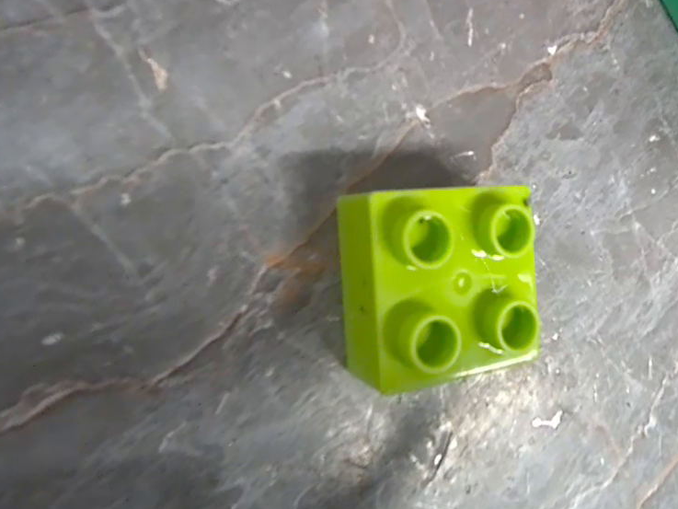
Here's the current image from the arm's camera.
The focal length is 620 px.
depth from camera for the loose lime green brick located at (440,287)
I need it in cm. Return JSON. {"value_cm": 10.6}
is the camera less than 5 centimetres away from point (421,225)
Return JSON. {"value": false}
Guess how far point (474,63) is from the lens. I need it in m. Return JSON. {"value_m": 0.128}
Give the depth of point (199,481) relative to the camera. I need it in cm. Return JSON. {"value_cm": 11.6}
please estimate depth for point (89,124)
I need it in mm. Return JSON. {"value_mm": 110}
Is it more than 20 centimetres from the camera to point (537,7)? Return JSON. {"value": false}
